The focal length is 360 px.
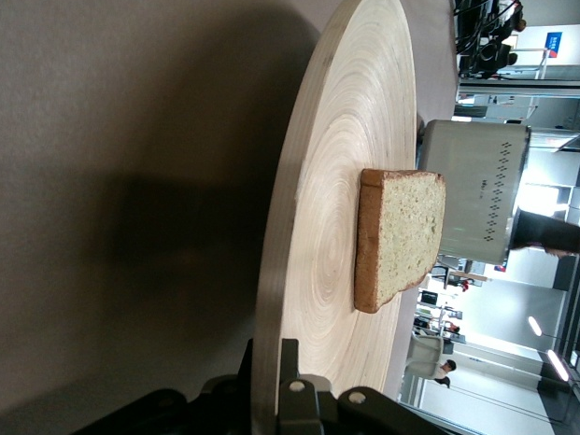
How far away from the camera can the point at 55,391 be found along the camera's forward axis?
0.112 meters

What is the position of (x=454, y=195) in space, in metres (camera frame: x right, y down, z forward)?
(0.285, -0.038, 0.621)

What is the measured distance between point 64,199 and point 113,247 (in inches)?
0.92

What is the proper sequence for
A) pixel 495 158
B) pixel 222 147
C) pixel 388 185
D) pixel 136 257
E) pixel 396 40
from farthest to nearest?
1. pixel 495 158
2. pixel 388 185
3. pixel 396 40
4. pixel 222 147
5. pixel 136 257

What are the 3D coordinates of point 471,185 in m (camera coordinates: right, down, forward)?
(0.308, -0.055, 0.608)

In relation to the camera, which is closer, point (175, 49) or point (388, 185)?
point (175, 49)

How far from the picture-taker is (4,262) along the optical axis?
94 millimetres

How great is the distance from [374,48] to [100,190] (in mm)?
169

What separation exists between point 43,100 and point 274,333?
0.294 ft

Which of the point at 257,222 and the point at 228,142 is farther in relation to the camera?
the point at 257,222

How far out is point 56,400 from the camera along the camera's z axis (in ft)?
0.370

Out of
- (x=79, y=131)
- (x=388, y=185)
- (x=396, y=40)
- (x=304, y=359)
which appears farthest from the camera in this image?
(x=388, y=185)

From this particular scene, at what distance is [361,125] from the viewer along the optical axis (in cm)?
23.4

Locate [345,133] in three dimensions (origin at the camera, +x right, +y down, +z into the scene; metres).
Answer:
(0.033, -0.050, 0.214)

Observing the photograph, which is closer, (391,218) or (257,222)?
(257,222)

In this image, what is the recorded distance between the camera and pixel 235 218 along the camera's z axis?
0.184 meters

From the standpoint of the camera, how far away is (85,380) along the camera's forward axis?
121mm

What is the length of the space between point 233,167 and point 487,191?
0.552 metres

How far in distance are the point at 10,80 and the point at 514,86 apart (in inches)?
53.53

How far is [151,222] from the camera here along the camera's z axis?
0.135m

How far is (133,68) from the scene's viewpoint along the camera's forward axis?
118 mm

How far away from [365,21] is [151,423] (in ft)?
0.641

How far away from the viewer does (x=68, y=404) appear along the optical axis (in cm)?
11.7
